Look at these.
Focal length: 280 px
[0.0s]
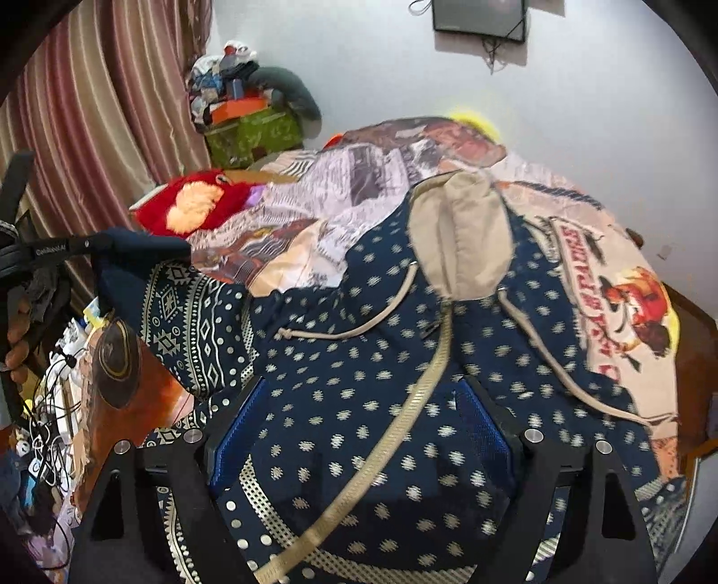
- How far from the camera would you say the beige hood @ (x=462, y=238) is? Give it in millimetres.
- 254 millimetres.
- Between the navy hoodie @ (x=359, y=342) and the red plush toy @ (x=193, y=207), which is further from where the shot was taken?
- The red plush toy.
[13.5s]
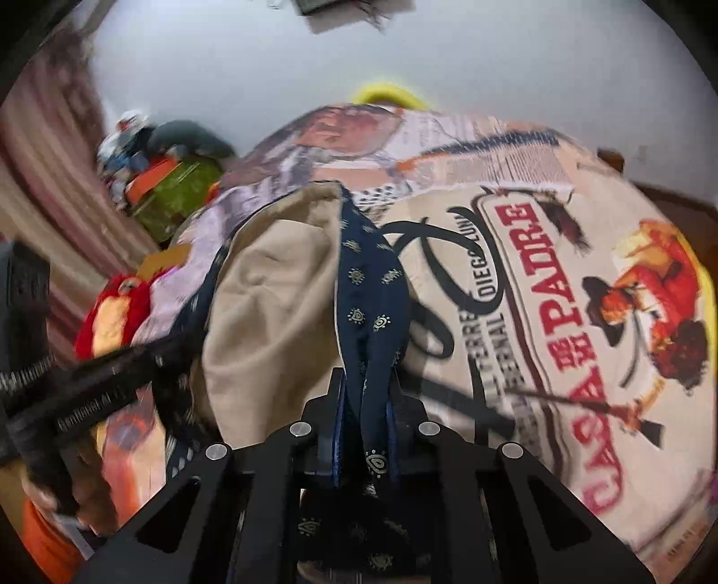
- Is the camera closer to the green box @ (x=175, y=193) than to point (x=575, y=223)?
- Nope.
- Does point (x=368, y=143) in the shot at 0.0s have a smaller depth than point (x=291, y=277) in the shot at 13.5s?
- Nope.
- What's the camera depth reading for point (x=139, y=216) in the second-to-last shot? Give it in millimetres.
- 470 millimetres.
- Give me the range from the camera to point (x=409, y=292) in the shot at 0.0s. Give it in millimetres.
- 275 millimetres.
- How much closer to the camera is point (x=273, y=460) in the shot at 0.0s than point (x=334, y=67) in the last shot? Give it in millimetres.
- 631 millimetres.
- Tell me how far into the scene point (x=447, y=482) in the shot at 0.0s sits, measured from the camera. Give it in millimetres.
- 166 millimetres.
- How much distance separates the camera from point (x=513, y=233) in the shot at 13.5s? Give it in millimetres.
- 195 millimetres.
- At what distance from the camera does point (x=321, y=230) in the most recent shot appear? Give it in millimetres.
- 173 millimetres.
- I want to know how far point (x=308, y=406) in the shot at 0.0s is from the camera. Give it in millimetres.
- 241 millimetres.
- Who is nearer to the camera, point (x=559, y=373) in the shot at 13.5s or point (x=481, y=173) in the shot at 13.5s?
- Point (x=559, y=373) in the shot at 13.5s.
